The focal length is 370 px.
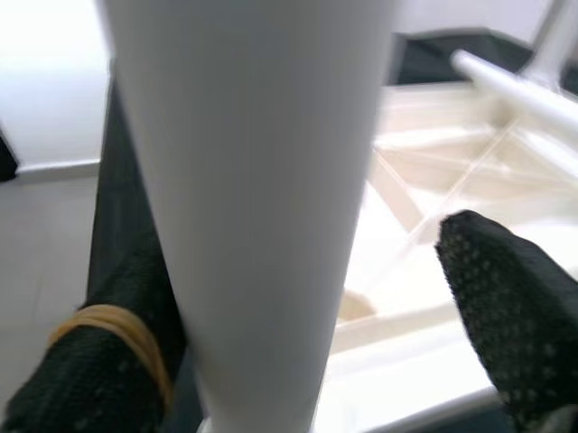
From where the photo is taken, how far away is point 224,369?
7.2cm

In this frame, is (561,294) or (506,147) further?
(506,147)

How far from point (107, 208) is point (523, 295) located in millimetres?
321

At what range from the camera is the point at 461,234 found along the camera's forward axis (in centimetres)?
8.4

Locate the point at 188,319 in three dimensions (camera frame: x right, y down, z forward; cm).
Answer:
(-1.9, 2.0, 6.7)

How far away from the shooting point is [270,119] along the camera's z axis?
0.048 metres

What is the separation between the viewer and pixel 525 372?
6.4 centimetres

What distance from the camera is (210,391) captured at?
3.14 inches

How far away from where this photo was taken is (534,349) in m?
0.062

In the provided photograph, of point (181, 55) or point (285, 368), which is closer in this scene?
point (181, 55)

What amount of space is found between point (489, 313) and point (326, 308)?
0.111ft

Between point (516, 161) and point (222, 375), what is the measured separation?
37.7 cm

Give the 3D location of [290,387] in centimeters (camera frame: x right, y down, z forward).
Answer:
(0.0, 3.8, 7.8)

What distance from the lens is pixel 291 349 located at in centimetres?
7.0

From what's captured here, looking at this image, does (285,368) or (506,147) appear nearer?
(285,368)

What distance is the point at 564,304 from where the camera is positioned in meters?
0.062

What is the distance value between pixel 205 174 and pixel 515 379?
66 millimetres

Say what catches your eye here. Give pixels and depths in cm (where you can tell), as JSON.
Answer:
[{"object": "rubber band", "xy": [117, 330]}, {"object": "white leg", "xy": [252, 207], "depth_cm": 5.5}]
